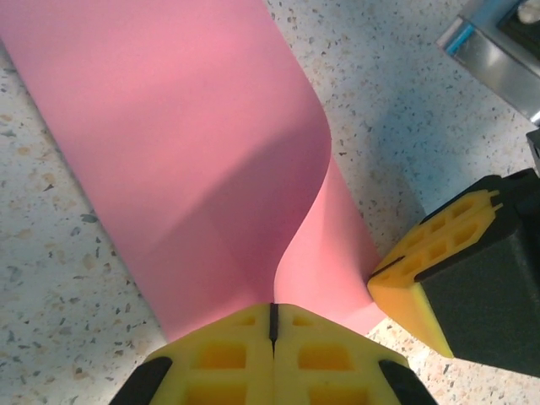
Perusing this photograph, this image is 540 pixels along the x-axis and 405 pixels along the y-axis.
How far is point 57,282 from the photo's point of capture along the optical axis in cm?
10.9

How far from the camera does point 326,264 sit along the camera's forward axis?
14.8cm

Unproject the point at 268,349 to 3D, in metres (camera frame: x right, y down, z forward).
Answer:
(0.000, 0.030, 0.065)

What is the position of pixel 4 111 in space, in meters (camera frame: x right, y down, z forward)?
(-0.087, -0.029, 0.106)

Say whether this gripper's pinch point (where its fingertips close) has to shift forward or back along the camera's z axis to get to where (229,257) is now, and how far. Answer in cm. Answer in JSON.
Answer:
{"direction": "forward", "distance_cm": 3.8}

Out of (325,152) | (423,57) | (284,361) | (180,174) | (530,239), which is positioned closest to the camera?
(284,361)

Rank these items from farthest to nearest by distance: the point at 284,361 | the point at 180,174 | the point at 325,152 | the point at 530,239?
the point at 325,152 → the point at 180,174 → the point at 530,239 → the point at 284,361

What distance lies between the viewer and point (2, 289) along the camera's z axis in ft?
0.34

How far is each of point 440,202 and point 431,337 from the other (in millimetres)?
81

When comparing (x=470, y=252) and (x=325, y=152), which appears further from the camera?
(x=325, y=152)

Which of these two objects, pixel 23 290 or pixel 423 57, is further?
pixel 423 57

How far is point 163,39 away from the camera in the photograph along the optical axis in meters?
0.13

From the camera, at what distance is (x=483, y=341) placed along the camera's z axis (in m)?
0.11

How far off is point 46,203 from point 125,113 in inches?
1.62

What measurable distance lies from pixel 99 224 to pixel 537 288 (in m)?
0.14

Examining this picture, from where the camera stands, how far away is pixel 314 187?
0.15 metres

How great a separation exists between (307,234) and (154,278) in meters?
0.07

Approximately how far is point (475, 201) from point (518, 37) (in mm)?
65

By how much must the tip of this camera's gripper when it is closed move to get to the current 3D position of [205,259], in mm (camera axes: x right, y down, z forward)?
(-26, -12, 34)

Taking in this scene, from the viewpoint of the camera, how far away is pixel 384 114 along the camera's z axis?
0.17m

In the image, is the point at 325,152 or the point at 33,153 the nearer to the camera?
the point at 33,153

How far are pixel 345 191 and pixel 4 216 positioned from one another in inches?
5.16

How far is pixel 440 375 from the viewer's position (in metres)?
0.17

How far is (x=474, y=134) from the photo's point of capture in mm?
192

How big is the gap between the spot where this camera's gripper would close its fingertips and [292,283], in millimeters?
48

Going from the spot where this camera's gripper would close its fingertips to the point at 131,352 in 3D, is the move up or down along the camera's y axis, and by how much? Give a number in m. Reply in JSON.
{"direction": "down", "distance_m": 0.019}

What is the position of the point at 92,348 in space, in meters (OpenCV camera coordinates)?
(-0.061, 0.050, 0.111)
